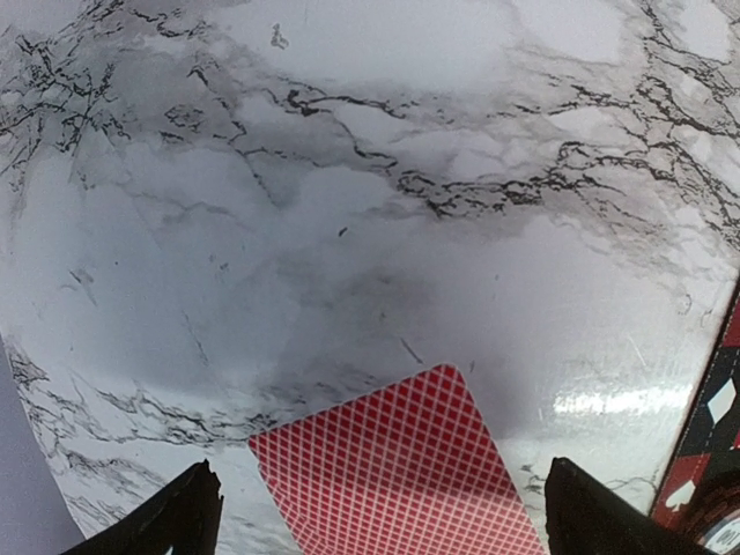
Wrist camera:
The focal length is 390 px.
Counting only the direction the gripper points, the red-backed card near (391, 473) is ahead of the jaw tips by 0.3 inches.
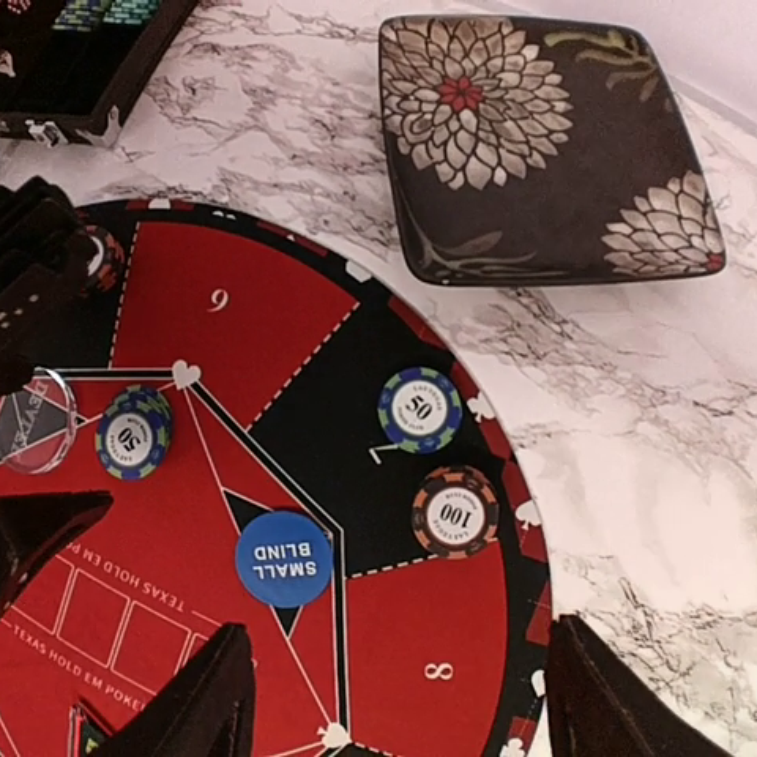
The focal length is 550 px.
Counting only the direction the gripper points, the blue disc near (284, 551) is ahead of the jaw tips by 5.0 inches.
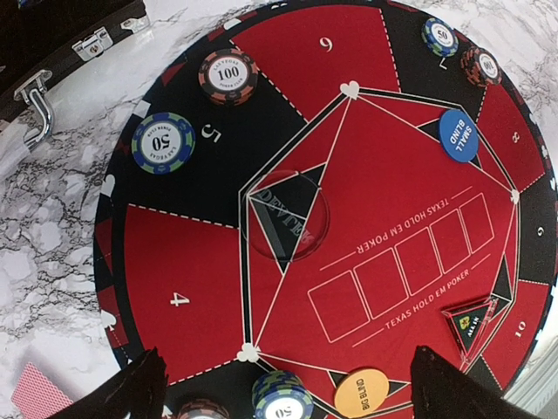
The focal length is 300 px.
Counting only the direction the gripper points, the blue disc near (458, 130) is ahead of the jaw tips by 6.7 inches.
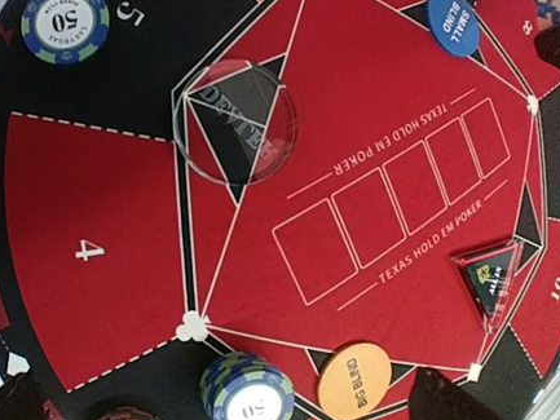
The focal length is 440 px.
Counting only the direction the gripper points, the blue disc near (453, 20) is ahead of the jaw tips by 8.2 inches.
